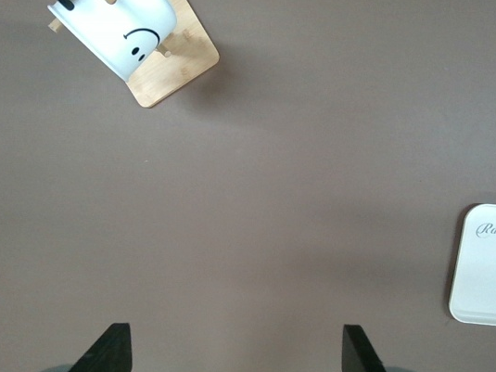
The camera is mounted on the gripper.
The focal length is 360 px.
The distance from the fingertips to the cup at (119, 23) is 31.1 cm.
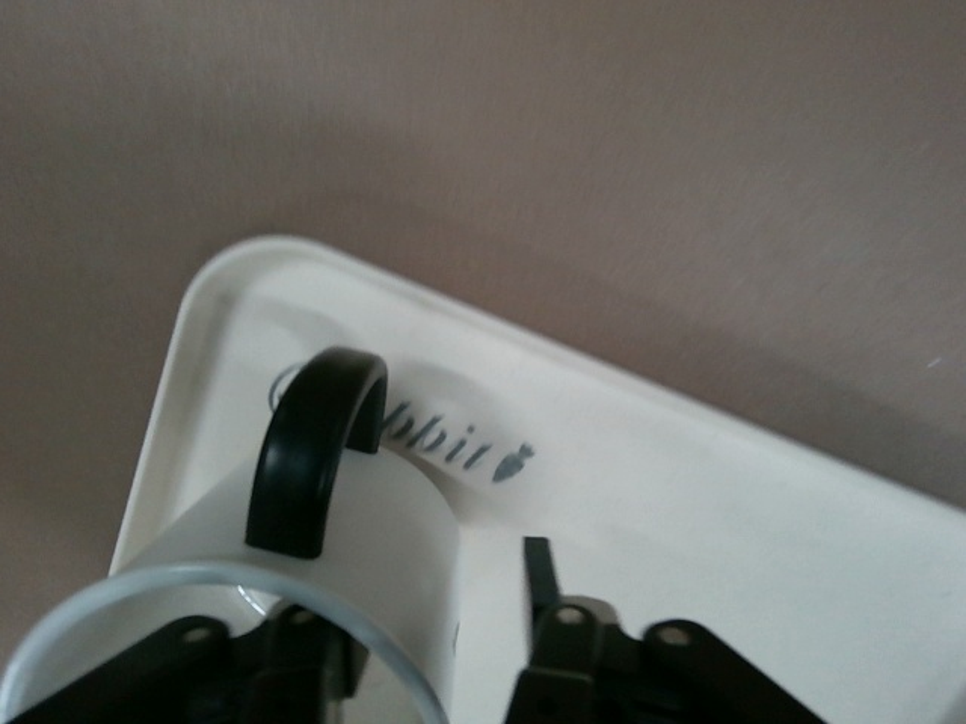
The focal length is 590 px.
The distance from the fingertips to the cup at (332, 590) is 6.1 cm.
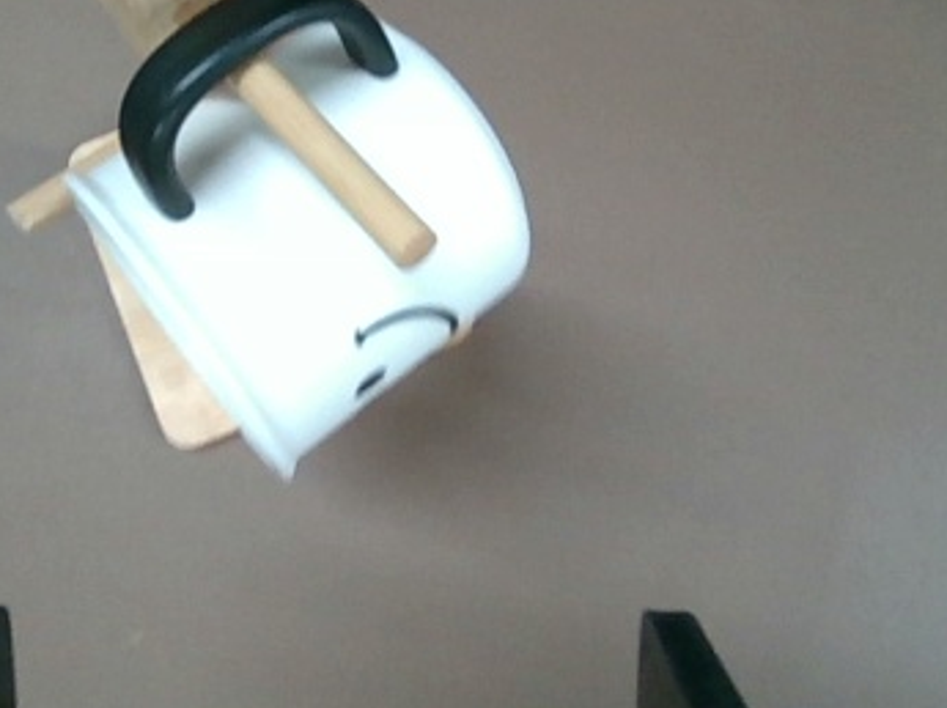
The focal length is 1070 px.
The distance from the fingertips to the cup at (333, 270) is 9.6 cm.
